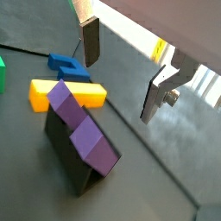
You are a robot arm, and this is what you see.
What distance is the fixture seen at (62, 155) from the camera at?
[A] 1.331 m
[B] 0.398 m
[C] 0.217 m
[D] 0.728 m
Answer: [C] 0.217 m
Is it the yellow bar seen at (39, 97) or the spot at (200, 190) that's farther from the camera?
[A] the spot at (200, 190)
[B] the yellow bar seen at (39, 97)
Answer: [A] the spot at (200, 190)
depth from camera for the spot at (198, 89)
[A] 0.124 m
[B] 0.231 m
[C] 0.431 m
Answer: [C] 0.431 m
